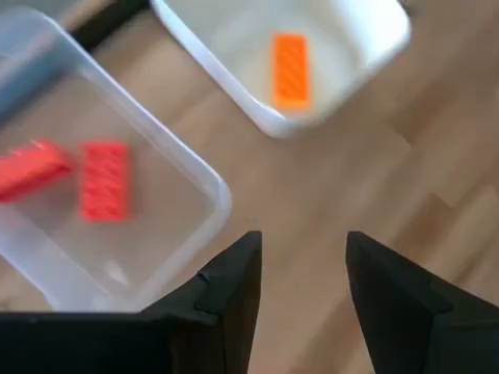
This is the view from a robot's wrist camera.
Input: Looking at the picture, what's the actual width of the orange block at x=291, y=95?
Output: about 3.2 cm
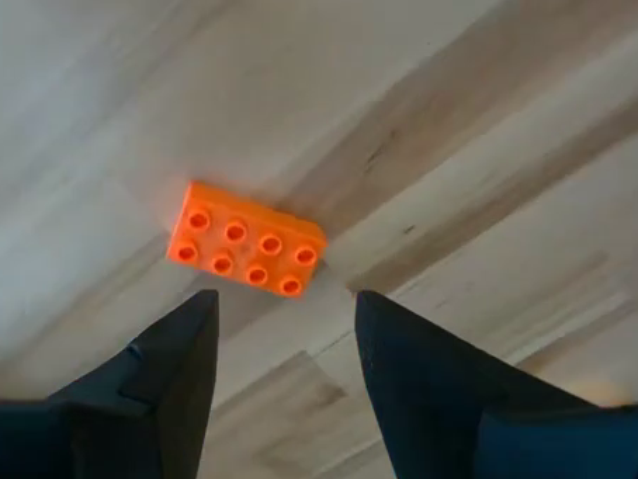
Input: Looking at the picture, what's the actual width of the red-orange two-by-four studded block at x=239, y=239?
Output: about 3.4 cm
